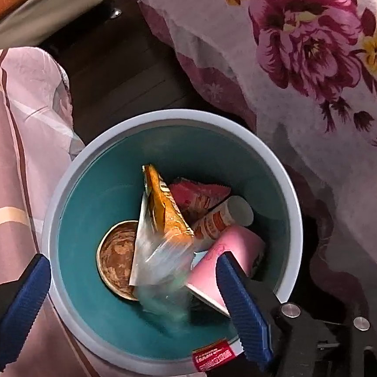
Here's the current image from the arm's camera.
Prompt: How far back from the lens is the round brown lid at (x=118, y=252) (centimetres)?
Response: It's 32.3 centimetres away.

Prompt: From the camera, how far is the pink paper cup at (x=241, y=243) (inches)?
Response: The depth is 10.8 inches.

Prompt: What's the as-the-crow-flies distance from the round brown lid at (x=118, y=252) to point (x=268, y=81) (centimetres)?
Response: Roughly 26.3 centimetres in a straight line.

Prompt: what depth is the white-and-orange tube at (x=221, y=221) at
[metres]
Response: Around 0.326 metres.

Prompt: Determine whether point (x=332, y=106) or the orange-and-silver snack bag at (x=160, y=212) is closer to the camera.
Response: I'd say point (x=332, y=106).

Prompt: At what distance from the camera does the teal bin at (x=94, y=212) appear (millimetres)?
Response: Somewhere near 297 millimetres.

